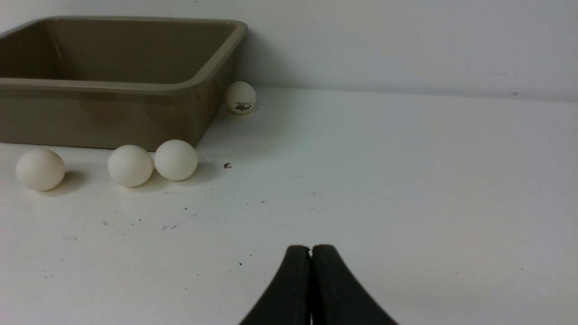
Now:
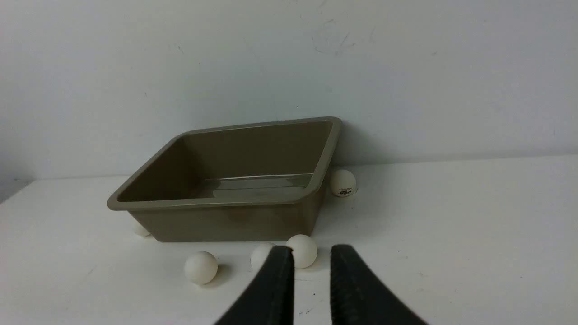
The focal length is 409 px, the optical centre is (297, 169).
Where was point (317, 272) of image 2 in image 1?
[195, 186]
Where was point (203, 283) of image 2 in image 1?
[42, 190]
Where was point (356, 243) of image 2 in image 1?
[246, 159]
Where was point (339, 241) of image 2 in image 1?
[228, 156]
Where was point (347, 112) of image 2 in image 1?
[254, 21]
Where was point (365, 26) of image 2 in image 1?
out of view
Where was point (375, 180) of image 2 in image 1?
[278, 101]
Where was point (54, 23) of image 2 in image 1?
out of view
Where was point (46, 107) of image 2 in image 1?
out of view
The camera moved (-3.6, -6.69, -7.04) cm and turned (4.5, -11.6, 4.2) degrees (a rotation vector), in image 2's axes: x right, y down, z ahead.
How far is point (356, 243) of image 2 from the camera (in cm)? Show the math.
Same point in image 1: (246, 159)
Lens distortion: small
Without the rotation = (246, 159) rotated by (-4.5, 11.6, -4.2) degrees = (330, 192)
Shift in y = 192 − 243 = -51 px
Pixels from centre = 192 − 169 = 23 px
Depth = (focal length × move down − pixels from centre × move ahead) ÷ shift = (409 × (-6.69) − 23 × (-7.04)) ÷ (-51) = (-2736.21 − (-161.92)) ÷ (-51) = -2574.29 ÷ (-51) = 50.5 cm
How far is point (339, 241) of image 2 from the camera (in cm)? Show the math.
Same point in image 1: (228, 156)
Lens distortion: small
Without the rotation = (228, 156) rotated by (-4.5, 11.6, -4.2) degrees = (312, 190)
Shift in y = 190 − 241 = -51 px
Pixels from centre = 190 − 169 = 21 px
Depth = (focal length × move down − pixels from centre × move ahead) ÷ shift = (409 × (-6.69) − 21 × (-7.04)) ÷ (-51) = (-2736.21 − (-147.84)) ÷ (-51) = -2588.37 ÷ (-51) = 50.8 cm
